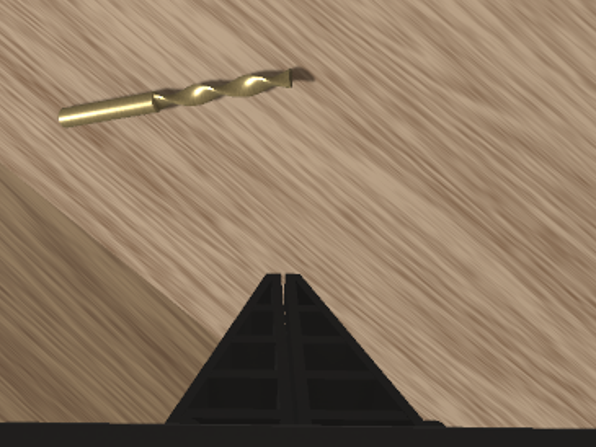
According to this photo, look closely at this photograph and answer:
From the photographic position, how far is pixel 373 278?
248 millimetres

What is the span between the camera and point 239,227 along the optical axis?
0.250 m

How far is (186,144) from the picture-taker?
0.239 m

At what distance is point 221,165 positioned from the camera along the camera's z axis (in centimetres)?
24.0

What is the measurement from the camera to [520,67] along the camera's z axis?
206mm

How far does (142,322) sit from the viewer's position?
28.0 cm

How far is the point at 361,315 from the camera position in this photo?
0.840ft

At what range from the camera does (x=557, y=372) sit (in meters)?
0.250

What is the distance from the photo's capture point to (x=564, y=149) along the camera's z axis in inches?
8.44
